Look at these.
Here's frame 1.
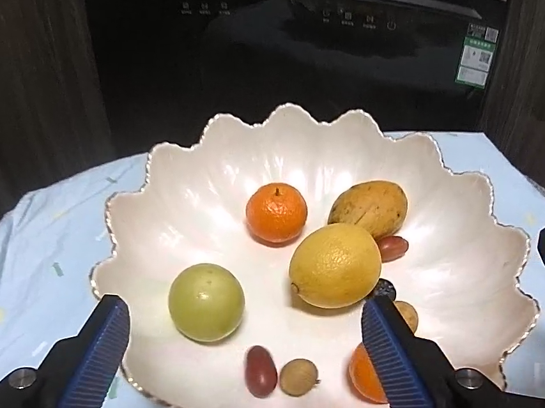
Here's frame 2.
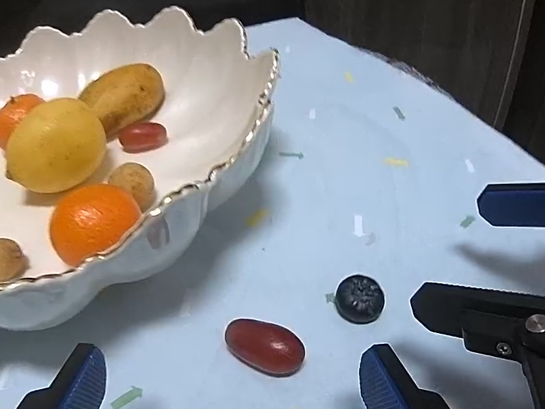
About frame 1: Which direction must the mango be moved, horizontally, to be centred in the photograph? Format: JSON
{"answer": "left"}
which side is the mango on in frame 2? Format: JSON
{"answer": "left"}
